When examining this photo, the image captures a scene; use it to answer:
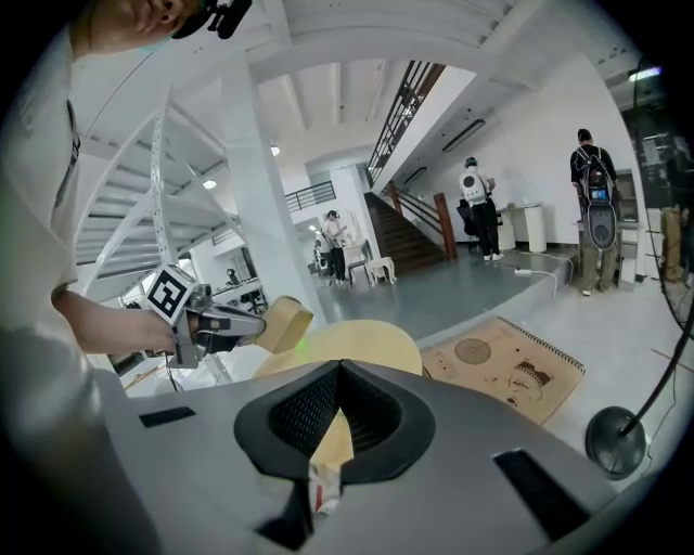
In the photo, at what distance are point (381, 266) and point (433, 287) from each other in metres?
0.971

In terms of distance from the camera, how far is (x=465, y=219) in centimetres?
299.2

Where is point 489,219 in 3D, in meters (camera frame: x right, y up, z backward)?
(2.234, 0.903, -1.971)

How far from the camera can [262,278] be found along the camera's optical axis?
83.9cm

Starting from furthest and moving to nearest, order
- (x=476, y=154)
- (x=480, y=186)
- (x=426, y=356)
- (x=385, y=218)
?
(x=385, y=218) > (x=476, y=154) > (x=480, y=186) > (x=426, y=356)

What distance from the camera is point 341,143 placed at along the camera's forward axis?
536.1cm

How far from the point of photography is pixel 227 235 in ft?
16.432

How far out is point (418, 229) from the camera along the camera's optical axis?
3.681 metres

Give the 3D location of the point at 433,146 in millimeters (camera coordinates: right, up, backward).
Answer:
(2062, 3061, -2954)

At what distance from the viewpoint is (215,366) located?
0.404m

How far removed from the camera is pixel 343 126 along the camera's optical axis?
5.108 meters

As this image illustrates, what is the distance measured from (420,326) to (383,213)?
12.772ft

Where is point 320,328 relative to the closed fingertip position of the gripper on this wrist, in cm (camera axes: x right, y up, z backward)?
(-11.1, -19.6, -67.1)

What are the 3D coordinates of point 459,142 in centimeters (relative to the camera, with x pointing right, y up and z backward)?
(217.8, 258.1, -221.2)

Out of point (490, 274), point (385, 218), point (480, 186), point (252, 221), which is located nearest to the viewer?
point (252, 221)

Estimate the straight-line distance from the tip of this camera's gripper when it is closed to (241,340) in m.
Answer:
0.251

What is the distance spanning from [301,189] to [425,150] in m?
4.535

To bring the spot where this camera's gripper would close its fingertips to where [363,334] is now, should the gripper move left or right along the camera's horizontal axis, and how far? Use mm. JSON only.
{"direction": "right", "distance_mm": 83}

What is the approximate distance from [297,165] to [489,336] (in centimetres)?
736.8

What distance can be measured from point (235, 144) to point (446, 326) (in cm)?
185.4

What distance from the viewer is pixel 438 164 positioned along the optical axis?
3.427 m

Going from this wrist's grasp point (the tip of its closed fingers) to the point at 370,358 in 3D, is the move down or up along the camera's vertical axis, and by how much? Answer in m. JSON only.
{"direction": "down", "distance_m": 0.202}

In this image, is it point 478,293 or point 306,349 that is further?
point 478,293

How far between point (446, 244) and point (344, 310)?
7.621ft

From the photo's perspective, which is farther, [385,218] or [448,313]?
[385,218]

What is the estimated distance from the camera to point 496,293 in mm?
1246
